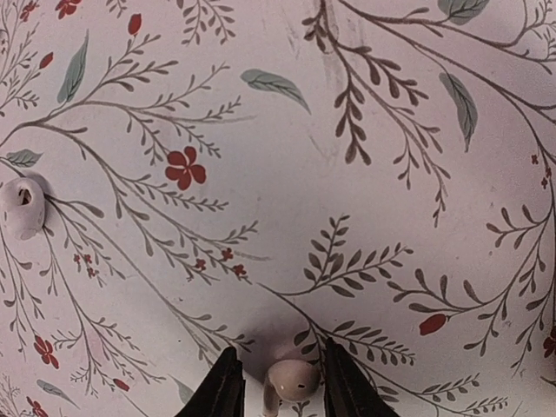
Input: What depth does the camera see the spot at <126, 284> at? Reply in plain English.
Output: The range from the camera to the spot at <126, 284> is 0.097 meters.
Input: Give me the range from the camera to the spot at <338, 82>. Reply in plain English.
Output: The spot at <338, 82> sits 0.087 meters from the camera.
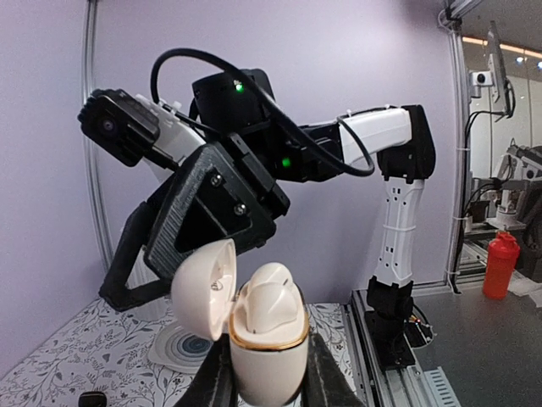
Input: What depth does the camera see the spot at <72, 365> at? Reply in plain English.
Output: The range from the camera to the spot at <72, 365> is 0.442 meters.
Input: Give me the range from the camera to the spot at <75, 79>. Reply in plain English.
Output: The spot at <75, 79> sits 0.662 meters from the camera.
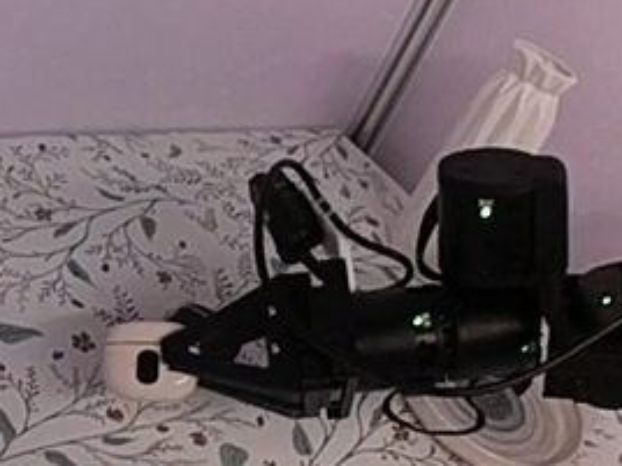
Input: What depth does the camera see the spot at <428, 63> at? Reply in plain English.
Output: The range from the camera to the spot at <428, 63> is 0.944 meters.
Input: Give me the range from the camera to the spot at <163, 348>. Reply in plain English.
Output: The spot at <163, 348> sits 0.422 meters from the camera.
